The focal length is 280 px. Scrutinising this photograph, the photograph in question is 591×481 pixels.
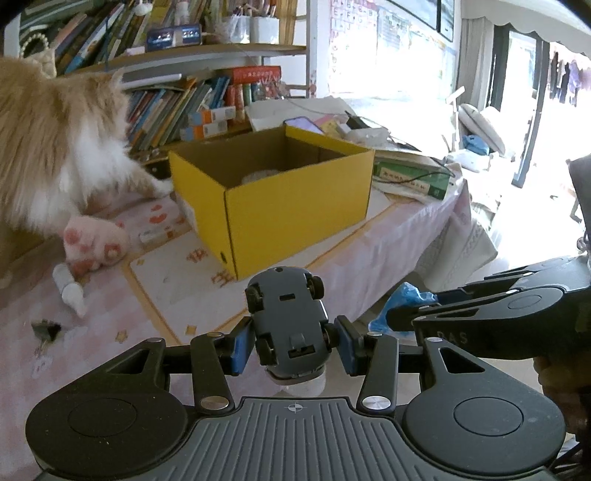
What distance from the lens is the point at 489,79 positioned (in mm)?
2416

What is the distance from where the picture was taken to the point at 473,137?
2283 millimetres

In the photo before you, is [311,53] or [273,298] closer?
[273,298]

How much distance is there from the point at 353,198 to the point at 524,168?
4.064 m

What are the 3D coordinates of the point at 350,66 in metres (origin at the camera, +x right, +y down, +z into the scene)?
(0.315, -1.111, 1.336)

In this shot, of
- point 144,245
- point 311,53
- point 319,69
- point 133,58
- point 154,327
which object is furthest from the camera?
point 319,69

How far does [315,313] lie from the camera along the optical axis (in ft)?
0.442

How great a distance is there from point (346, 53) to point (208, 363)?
1709 mm

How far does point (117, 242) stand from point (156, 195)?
8.42 inches

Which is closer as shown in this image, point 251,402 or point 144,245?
point 251,402

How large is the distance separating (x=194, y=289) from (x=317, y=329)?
222 millimetres

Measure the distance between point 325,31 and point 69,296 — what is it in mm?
1545

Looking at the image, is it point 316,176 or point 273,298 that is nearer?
point 273,298

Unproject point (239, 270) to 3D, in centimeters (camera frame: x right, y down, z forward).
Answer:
(-6.6, 1.7, 31.4)

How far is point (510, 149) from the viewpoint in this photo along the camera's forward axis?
92.29 inches

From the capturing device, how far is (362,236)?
402 millimetres

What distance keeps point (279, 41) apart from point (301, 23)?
0.446ft

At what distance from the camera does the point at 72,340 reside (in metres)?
0.233

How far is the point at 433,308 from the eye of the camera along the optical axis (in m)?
0.164

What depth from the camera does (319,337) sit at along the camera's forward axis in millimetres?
128

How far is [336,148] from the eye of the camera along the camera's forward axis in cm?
42.0

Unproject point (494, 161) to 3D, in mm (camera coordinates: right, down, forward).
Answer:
(1562, -742, 1685)

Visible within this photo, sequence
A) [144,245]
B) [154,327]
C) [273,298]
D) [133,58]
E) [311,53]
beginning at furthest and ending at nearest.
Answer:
[311,53] > [133,58] > [144,245] > [154,327] > [273,298]
